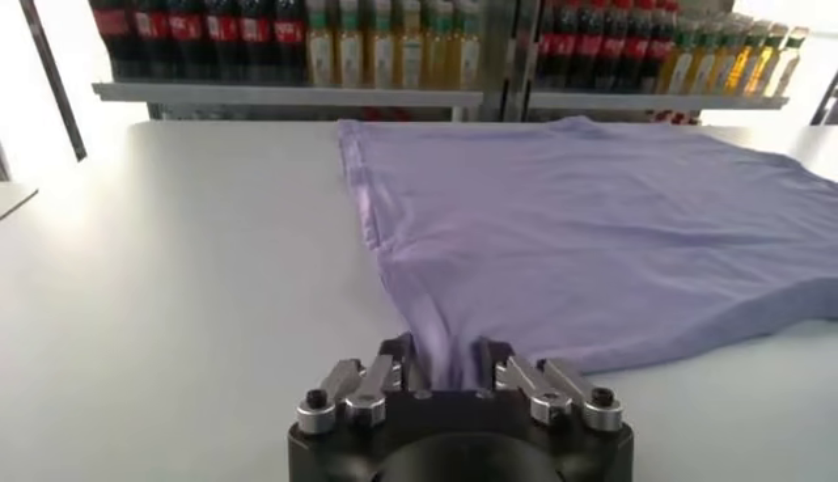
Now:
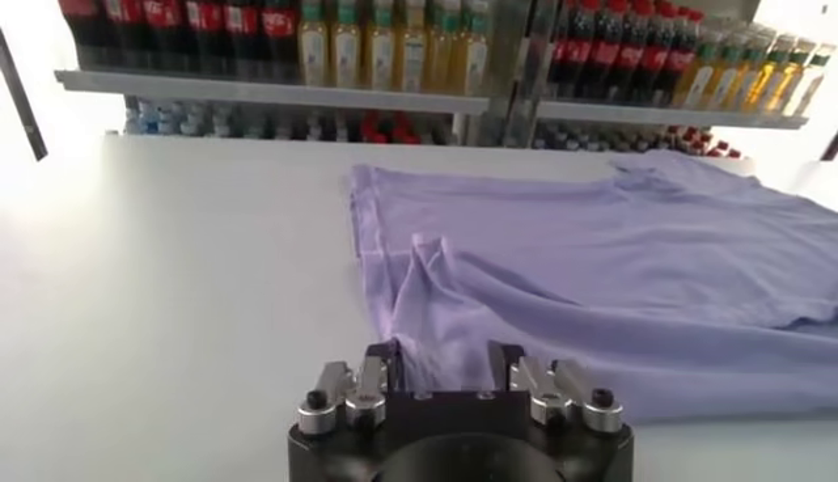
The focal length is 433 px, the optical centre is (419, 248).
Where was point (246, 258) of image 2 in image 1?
[283, 200]
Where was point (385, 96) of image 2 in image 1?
[387, 94]
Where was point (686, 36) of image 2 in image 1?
[664, 25]
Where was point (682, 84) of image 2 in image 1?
[665, 71]
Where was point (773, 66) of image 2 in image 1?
[749, 50]
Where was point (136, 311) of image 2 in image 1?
[206, 231]
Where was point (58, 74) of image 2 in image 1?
[95, 86]
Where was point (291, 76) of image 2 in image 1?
[300, 79]
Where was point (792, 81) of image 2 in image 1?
[770, 64]
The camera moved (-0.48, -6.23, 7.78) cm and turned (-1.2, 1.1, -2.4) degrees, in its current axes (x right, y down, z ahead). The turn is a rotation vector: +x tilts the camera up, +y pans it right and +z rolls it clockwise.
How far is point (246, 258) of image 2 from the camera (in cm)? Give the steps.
Match in image 1: (283, 200)
Lens distortion: small
Corrected for the turn = (283, 200) rotated by (1.2, -1.1, 2.4) degrees = (276, 185)
Parallax in y = 185 - 258 = -73 px
Pixels from centre = 185 - 248 = -63 px
Depth = (focal length * move down - pixels from centre * move ahead) / parallax = (433 * (-6.23) - (-63) * 7.78) / (-73) = (-2697.59 - (-490.14)) / (-73) = -2207.45 / (-73) = 30.2 cm
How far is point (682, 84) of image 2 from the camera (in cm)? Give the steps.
Match in image 1: (665, 71)
Lens distortion: small
Corrected for the turn = (665, 71) rotated by (1.2, -1.1, 2.4) degrees = (663, 73)
Parallax in x = 663 - 682 = -19 px
Pixels from centre = 663 - 419 = 244 px
Depth = (focal length * move right - pixels from centre * move ahead) / parallax = (433 * (-0.48) - 244 * 7.78) / (-19) = (-207.84 - 1898.32) / (-19) = -2106.16 / (-19) = 110.9 cm
